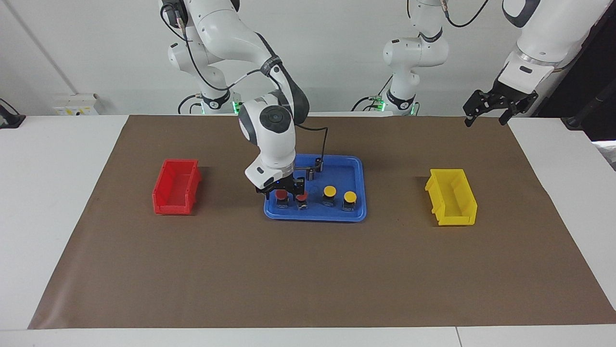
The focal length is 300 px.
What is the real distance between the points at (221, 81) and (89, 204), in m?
0.655
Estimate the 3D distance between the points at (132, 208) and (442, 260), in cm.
100.2
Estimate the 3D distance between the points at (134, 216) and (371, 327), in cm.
80.3
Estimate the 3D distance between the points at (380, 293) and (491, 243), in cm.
40.2
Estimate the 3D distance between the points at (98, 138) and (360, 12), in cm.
133.9
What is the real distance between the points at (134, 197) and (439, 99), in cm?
189.1
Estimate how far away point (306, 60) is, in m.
1.735
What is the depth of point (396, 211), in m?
0.992
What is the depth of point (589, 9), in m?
0.470
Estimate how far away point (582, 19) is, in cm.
48.1
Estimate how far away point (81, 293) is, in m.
0.822
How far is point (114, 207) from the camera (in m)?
0.977
